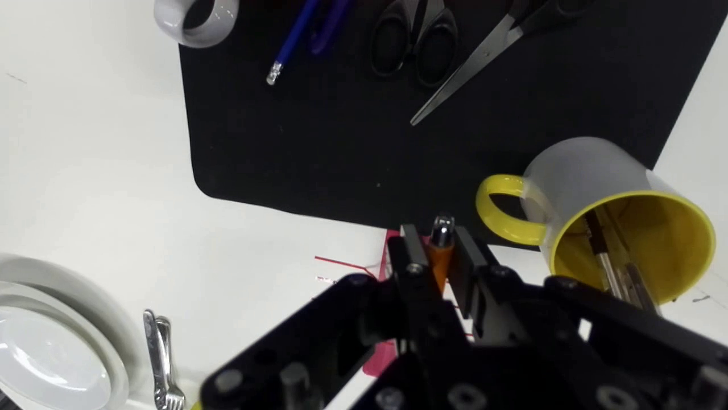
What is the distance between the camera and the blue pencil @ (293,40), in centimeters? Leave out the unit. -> 28.0
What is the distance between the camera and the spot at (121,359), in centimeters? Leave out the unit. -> 50.8
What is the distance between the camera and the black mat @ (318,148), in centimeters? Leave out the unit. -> 32.3
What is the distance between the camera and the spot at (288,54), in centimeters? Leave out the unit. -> 28.6
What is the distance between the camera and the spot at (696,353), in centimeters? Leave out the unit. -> 8.9
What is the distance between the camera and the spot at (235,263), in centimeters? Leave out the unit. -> 40.0
